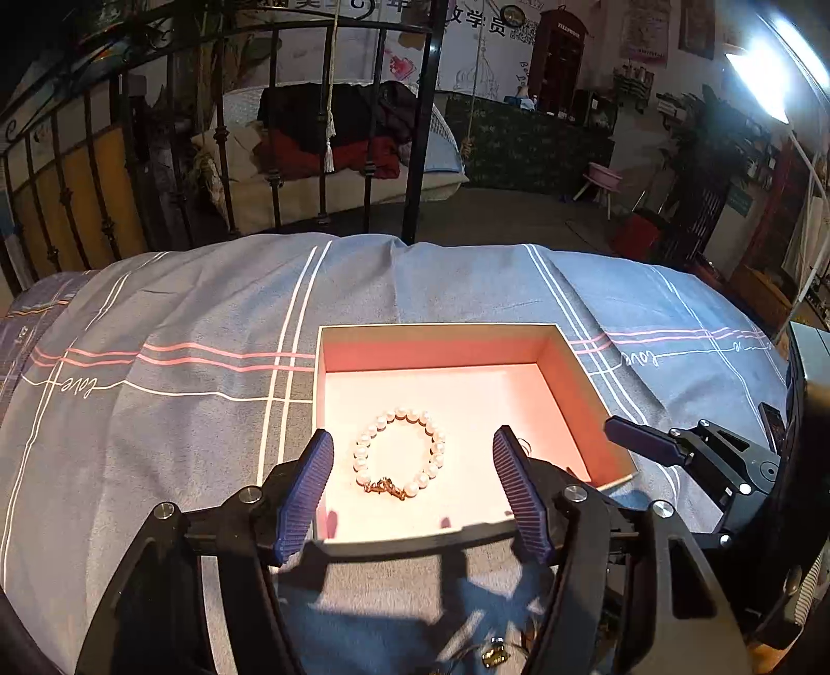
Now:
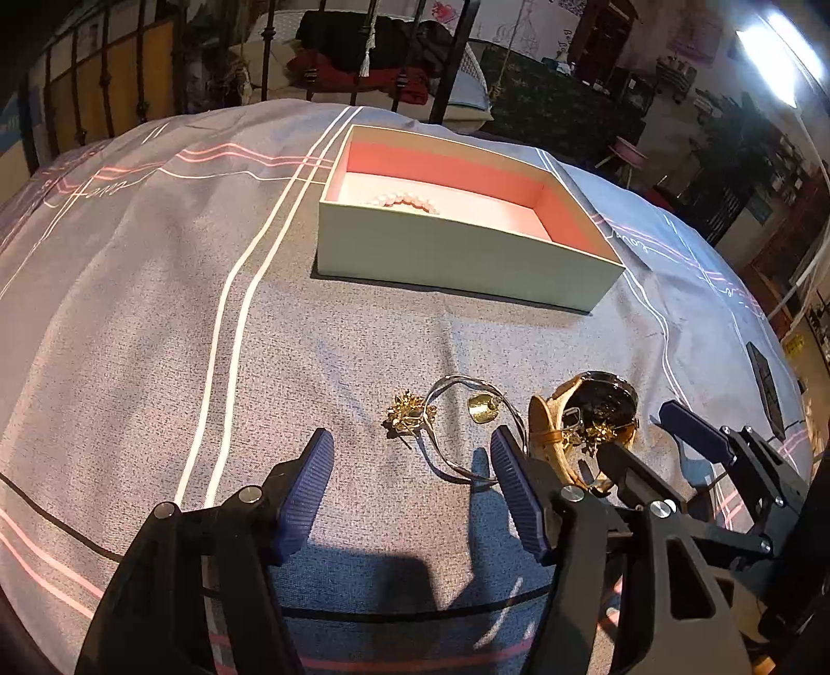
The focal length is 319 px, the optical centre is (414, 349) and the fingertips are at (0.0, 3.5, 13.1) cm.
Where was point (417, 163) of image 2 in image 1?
[404, 353]
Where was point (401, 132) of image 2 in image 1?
[379, 326]
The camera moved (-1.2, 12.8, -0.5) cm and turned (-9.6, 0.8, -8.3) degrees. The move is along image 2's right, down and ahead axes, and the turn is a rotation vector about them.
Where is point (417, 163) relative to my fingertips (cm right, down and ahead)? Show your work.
Same point in image 1: (404, 353)
Lens distortion: too large to triangulate
Depth ≈ 25.4 cm
Right of the camera ≈ 0.3 cm
Down from the camera ≈ -16.8 cm
Offset = (right, down, depth) − fingertips = (0.3, -16.8, 25.4) − (0.0, 3.5, 13.1) = (0.3, -20.3, 12.3) cm
Between the fingers? no
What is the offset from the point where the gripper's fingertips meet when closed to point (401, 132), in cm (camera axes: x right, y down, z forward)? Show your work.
Same point in image 1: (379, 326)
Lens distortion: too large to triangulate
Depth ≈ 22.8 cm
Right of the camera ≈ -1.1 cm
Down from the camera ≈ -18.6 cm
Offset = (right, down, depth) − fingertips = (-1.1, -18.6, 22.8) − (0.0, 3.5, 13.1) = (-1.1, -22.1, 9.7) cm
Between the fingers? no
